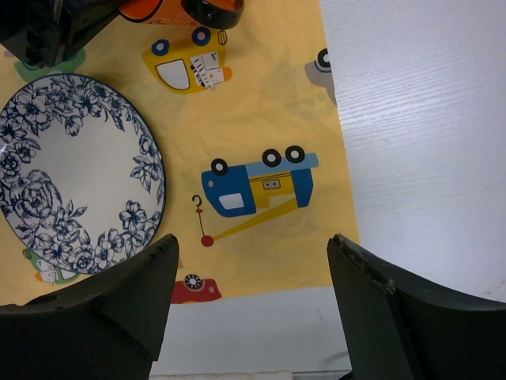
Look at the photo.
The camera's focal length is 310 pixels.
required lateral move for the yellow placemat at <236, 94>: Left
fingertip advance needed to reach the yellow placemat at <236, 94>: 7.4 inches
